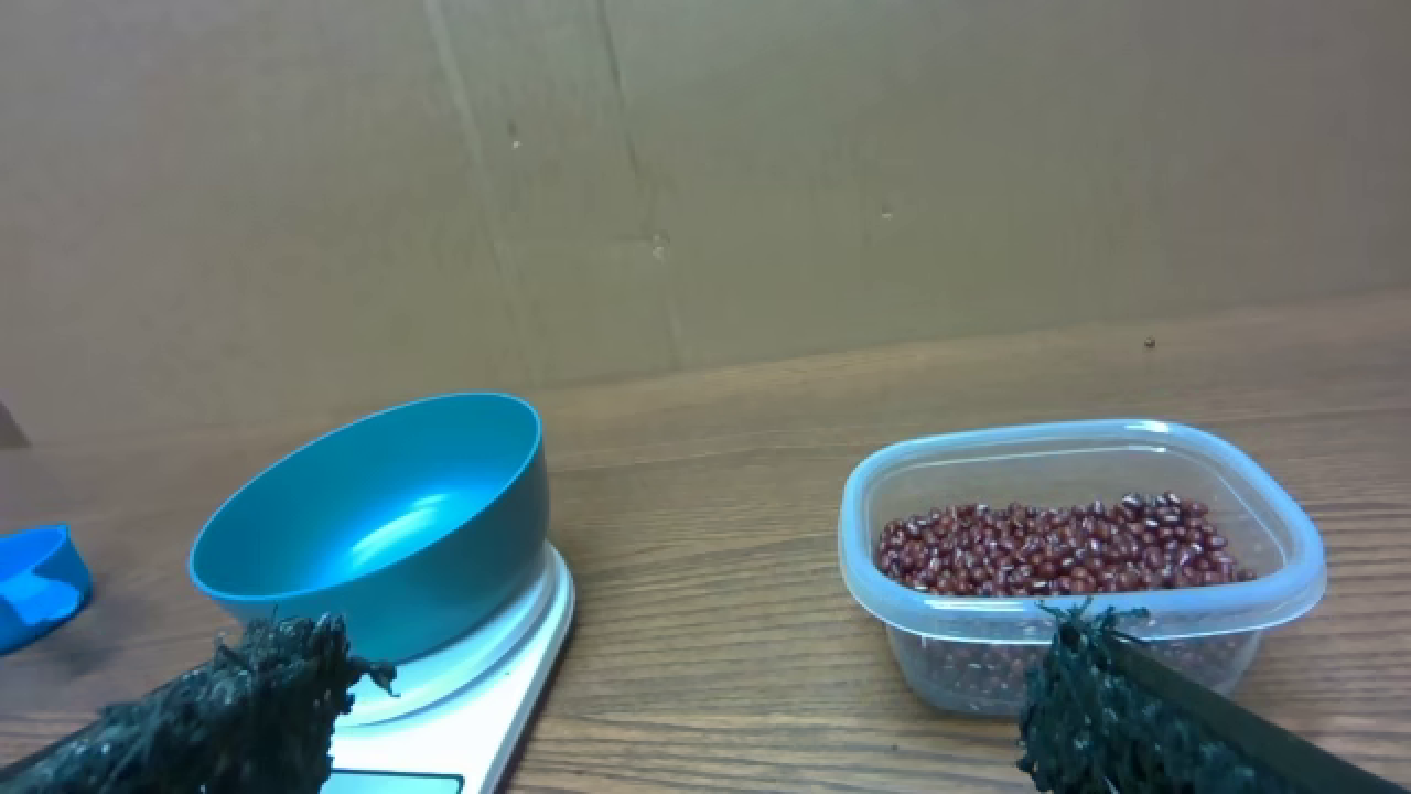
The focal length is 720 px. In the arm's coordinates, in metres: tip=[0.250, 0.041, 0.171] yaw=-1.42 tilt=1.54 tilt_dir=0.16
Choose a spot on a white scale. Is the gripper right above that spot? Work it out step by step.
White scale: pixel (475, 684)
Going straight down, the gripper lands: below the picture
Offset right in the picture: about -0.136 m
Offset up in the picture: about 0.157 m
Picture right, in the arm's axes = (cos(yaw), sin(yaw)) = (cos(-1.42), sin(-1.42)) = (0.150, -0.989)
Picture up, in the arm's axes = (-sin(yaw), cos(yaw)) = (0.989, 0.150)
Move = offset right * picture right + offset up * picture up = -0.136 * (0.150, -0.989) + 0.157 * (0.989, 0.150) = (0.135, 0.158) m
Goal = tip + move = (0.250, 0.041) + (0.135, 0.158) = (0.385, 0.199) m
Distance to move = sqrt(0.135^2 + 0.158^2) = 0.208 m
Lined up (within 0.02 m)? 0.208 >= 0.02, so no
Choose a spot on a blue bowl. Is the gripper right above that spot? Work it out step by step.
Blue bowl: pixel (375, 530)
Going straight down, the gripper lands: below the picture
Offset right in the picture: about -0.218 m
Offset up in the picture: about 0.259 m
Picture right, in the arm's axes = (cos(yaw), sin(yaw)) = (cos(-1.42), sin(-1.42)) = (0.150, -0.989)
Picture up, in the arm's axes = (-sin(yaw), cos(yaw)) = (0.989, 0.150)
Move = offset right * picture right + offset up * picture up = -0.218 * (0.150, -0.989) + 0.259 * (0.989, 0.150) = (0.223, 0.254) m
Goal = tip + move = (0.250, 0.041) + (0.223, 0.254) = (0.473, 0.295) m
Distance to move = sqrt(0.223^2 + 0.254^2) = 0.338 m
Lined up (within 0.02 m)? 0.338 >= 0.02, so no
